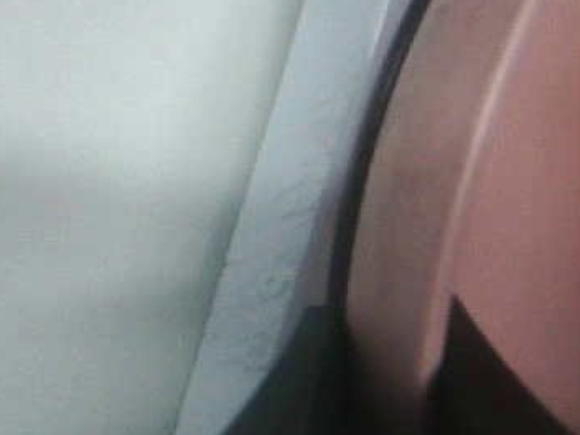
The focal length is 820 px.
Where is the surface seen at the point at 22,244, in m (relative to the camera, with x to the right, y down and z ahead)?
(-0.054, 0.005, 0.174)

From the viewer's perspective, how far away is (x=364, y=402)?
104mm

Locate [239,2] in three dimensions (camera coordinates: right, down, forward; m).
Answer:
(-0.011, -0.047, 0.179)

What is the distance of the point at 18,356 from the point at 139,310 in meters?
0.026

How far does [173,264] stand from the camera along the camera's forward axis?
0.623 feet

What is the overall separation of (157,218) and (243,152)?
2.4cm

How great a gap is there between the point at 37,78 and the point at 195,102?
1.29 inches

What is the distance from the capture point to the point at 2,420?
18.2 cm

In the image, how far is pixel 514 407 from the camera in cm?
8.8

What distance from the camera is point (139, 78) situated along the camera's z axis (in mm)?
174

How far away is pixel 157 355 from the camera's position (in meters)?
0.194

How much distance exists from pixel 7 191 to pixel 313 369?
9.8 cm

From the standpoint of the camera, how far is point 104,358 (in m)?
0.189

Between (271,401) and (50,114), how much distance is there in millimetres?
101

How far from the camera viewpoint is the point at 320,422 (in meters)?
0.087

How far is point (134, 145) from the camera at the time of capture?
178 millimetres

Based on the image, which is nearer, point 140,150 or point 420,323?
point 420,323

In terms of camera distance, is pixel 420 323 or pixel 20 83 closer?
pixel 420 323

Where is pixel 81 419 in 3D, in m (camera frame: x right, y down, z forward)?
(-0.045, 0.043, 0.189)

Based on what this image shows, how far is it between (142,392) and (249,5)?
9.1cm
